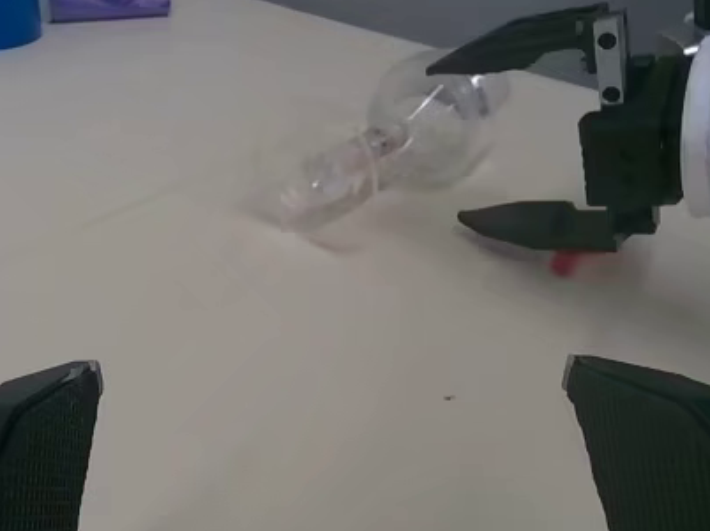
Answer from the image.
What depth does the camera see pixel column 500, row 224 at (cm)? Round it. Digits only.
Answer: 34
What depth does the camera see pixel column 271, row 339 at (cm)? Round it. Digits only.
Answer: 27
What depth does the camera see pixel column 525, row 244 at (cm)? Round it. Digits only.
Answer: 34
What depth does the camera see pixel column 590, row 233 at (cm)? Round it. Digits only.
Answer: 31
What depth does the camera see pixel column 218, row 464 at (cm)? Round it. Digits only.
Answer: 21
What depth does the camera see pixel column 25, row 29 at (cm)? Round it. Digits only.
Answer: 55
